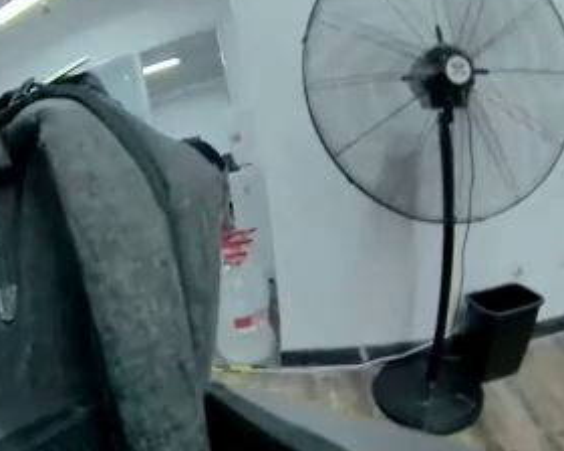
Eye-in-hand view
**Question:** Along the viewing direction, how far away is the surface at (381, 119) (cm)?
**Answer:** ~86.9 centimetres

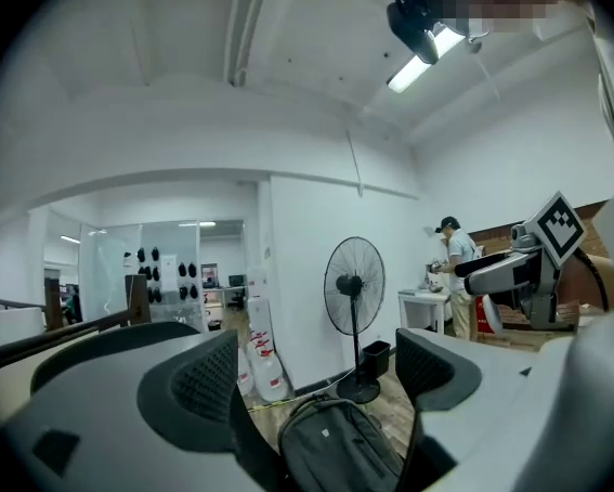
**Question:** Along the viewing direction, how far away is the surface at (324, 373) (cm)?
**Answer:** ~133.8 centimetres

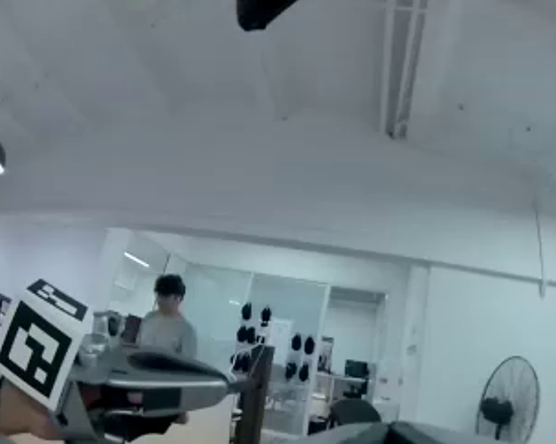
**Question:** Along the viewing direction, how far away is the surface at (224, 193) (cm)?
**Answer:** ~281.0 centimetres

